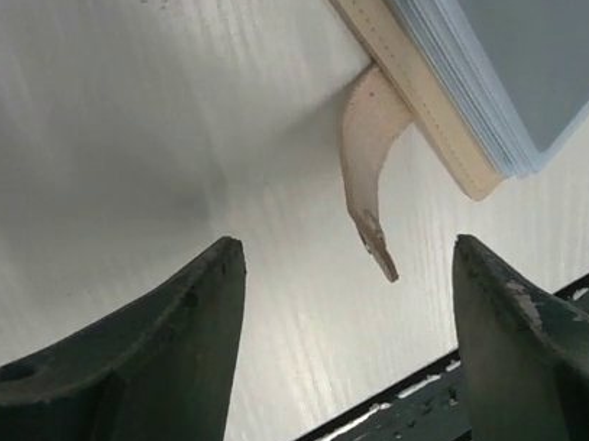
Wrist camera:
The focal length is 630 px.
> So which is further, the spot at pixel (220, 203) or the spot at pixel (447, 324)?
spot at pixel (447, 324)
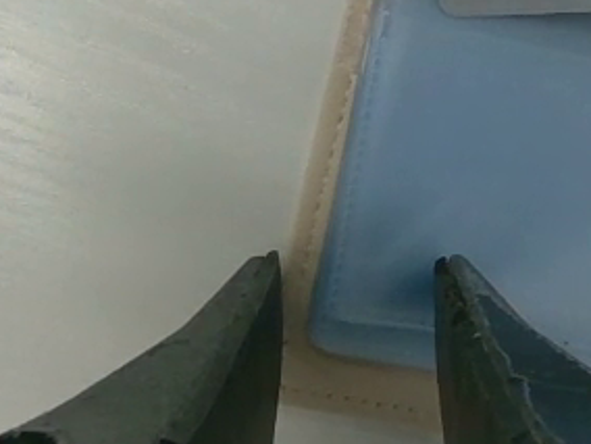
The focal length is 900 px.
> So which is further, the spot at pixel (142, 26) or the spot at pixel (246, 384)?
spot at pixel (142, 26)
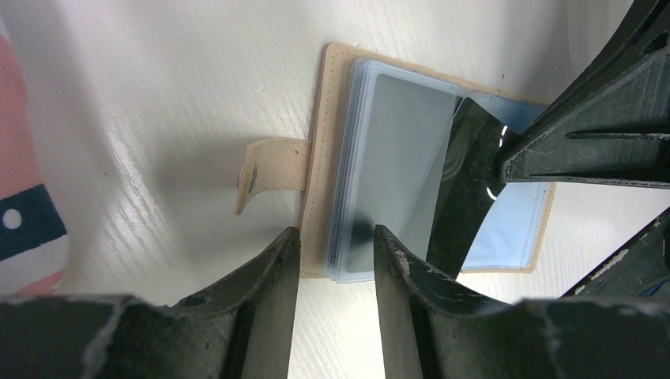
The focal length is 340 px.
> So which is further, the spot at pixel (165, 136) or the spot at pixel (390, 321)?
spot at pixel (165, 136)
